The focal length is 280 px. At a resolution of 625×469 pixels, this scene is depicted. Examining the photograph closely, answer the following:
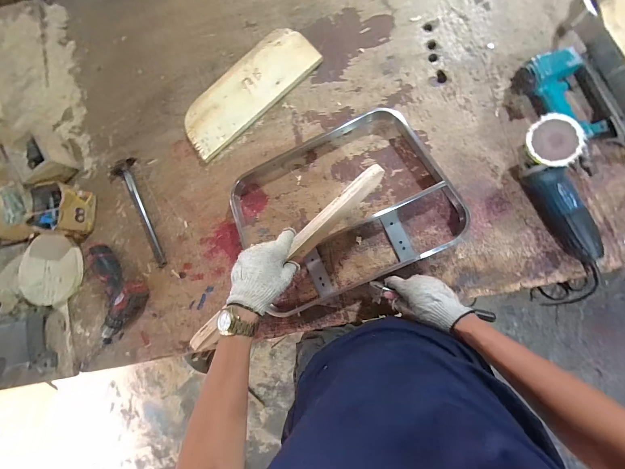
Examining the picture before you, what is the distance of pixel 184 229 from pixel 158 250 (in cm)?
8.3

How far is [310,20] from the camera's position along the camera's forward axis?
68.3cm

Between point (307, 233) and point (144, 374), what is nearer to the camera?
point (307, 233)

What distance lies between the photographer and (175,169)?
70.9cm

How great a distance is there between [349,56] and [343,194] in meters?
0.410

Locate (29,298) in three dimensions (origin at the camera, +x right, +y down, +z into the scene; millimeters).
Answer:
(-716, 163, 717)

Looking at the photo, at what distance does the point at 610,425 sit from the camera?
1.025 feet

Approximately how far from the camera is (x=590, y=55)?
55.8 centimetres

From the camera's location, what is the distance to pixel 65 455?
1.438 m

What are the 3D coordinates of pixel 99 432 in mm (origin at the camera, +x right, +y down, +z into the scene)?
(-1053, 980, 1404)

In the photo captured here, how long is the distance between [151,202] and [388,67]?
657 mm

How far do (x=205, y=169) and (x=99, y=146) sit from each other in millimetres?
306

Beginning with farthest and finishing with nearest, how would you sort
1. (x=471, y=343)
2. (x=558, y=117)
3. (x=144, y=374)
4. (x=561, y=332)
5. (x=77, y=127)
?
(x=144, y=374), (x=561, y=332), (x=77, y=127), (x=558, y=117), (x=471, y=343)

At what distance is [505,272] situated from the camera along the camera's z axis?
57.6 centimetres

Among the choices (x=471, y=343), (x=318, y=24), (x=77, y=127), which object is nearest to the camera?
(x=471, y=343)

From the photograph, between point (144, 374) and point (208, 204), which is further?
point (144, 374)

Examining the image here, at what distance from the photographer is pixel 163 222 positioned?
2.289 feet

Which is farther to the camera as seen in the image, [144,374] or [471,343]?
[144,374]

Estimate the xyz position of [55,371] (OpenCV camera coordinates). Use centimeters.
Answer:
(-64.9, 34.6, 71.7)

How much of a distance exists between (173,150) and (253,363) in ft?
3.366

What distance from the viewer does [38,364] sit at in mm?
686

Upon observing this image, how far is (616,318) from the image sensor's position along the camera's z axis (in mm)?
1103

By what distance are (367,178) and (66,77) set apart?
87.2cm
